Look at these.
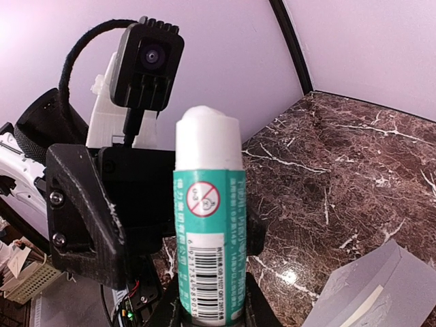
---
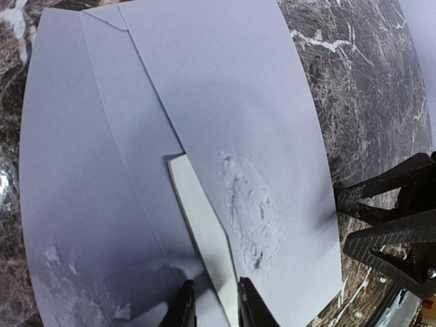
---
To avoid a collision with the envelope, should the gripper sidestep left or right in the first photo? left
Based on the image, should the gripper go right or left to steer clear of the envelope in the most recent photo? right
